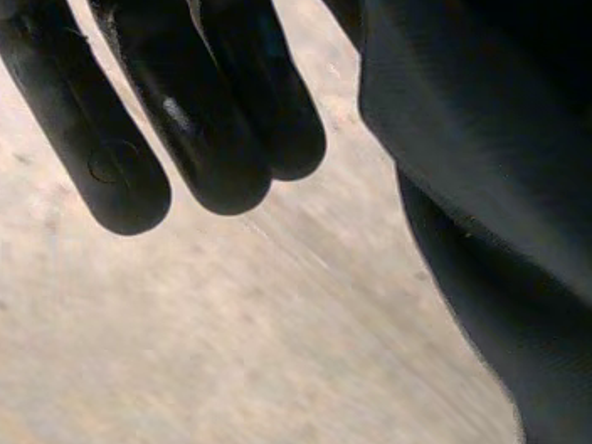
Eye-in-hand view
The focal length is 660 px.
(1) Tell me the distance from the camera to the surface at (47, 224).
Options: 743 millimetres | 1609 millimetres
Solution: 743 millimetres
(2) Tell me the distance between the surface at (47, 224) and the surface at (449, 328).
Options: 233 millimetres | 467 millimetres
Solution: 467 millimetres
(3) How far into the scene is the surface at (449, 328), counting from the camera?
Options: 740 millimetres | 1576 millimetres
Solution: 740 millimetres
